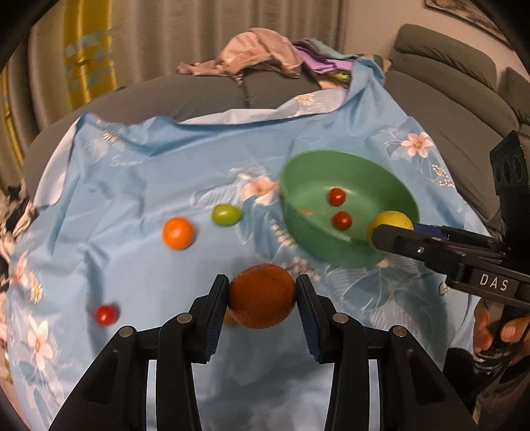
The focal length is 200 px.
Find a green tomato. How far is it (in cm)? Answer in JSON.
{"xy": [225, 214], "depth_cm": 28.9}
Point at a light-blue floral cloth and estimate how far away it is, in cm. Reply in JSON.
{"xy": [94, 247], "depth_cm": 23.4}
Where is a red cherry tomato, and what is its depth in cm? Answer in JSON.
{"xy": [335, 196], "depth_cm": 32.4}
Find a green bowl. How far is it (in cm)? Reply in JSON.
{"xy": [308, 177], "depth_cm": 33.3}
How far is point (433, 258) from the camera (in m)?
0.092
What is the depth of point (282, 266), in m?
0.240
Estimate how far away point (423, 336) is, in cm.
17.4
